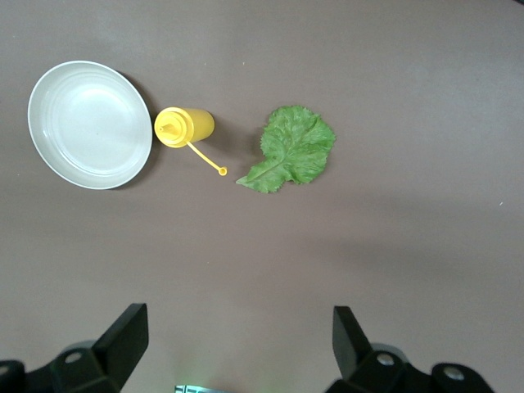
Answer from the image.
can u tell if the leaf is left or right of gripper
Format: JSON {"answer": "right"}
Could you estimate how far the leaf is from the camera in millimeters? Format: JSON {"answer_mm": 501}
